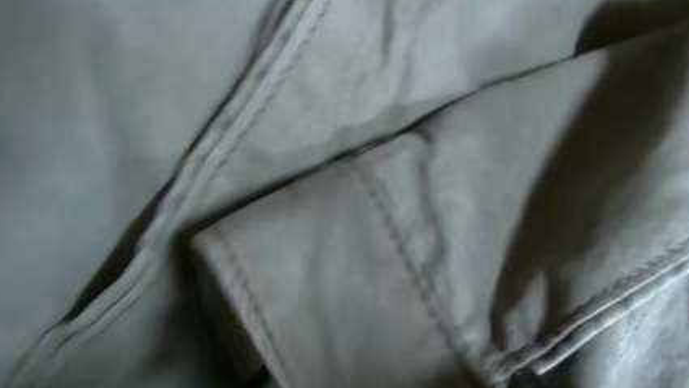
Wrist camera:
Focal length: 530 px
Prompt: How far is the point at x=250, y=213 from where the picture was taken?
A. 60mm
B. 106mm
Response: B. 106mm

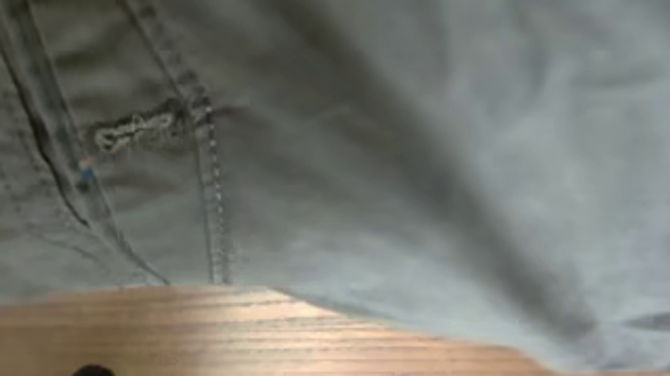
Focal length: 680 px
Prompt: How far is the point at x=372, y=366 from where the picture was taken?
A. 259mm
B. 430mm
Response: A. 259mm

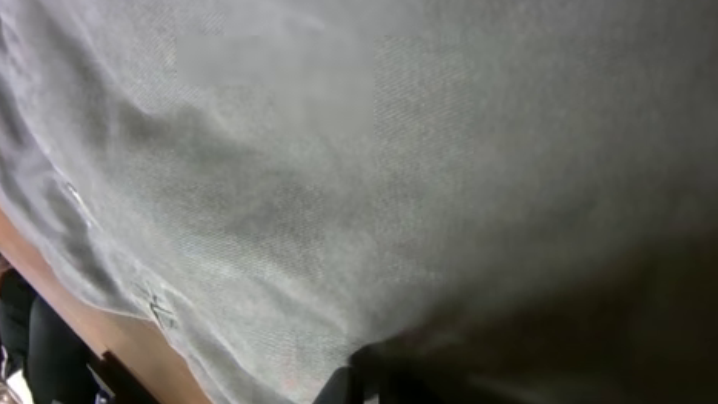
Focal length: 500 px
Prompt: How far is the point at x=442, y=119 from where the picture was taken?
A. 137mm
B. 64mm
Response: B. 64mm

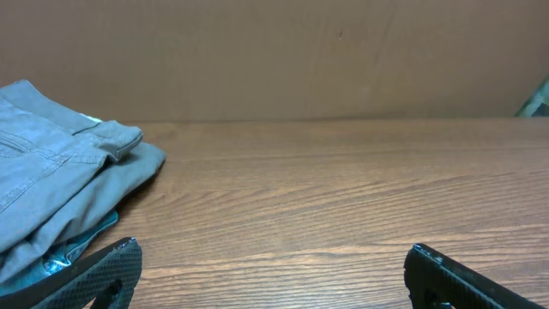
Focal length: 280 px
Prompt: How far is the point at x=268, y=149 from where the picture was taken?
A. 281mm
B. 514mm
Response: B. 514mm

